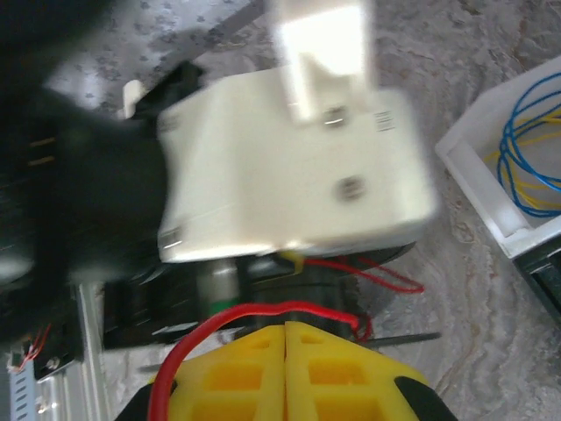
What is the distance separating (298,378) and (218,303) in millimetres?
51

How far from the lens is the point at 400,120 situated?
86 millimetres

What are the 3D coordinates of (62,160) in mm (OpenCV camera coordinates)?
(-57, -13, 88)

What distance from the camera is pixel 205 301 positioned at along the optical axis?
0.109 meters

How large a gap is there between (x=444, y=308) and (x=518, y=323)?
0.056 m

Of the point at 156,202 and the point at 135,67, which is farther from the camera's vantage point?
the point at 135,67

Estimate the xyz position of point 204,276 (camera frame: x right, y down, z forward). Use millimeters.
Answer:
(-25, 21, 111)

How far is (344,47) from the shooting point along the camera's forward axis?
0.084m

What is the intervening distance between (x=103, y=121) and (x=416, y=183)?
0.092m

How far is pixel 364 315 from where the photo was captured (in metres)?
0.323

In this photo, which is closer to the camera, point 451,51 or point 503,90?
point 503,90

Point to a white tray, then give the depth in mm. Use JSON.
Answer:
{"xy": [469, 189], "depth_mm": 301}

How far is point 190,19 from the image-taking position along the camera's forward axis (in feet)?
1.813

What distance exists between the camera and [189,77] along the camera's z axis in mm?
131

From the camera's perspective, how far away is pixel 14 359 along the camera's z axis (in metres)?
0.428

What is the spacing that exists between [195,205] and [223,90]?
0.116 ft

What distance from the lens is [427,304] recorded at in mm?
311

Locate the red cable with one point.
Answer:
(254, 309)

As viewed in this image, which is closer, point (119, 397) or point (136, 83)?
point (119, 397)
